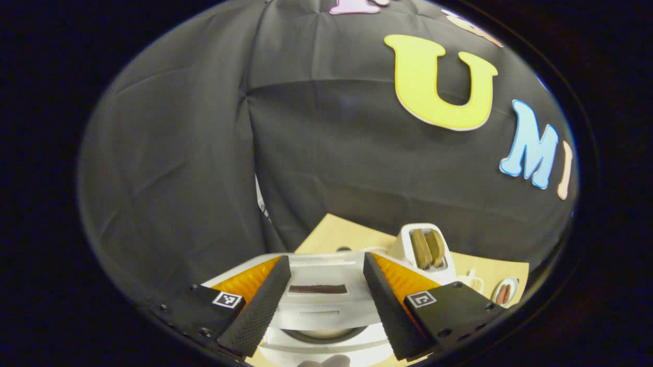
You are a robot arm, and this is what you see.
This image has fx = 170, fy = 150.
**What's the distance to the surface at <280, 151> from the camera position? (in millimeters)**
501

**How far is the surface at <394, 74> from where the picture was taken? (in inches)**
10.5

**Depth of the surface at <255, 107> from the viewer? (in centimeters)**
43.9

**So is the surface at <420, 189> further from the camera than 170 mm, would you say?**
Yes

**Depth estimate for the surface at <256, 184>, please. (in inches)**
25.2

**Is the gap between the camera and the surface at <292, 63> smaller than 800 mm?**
Yes

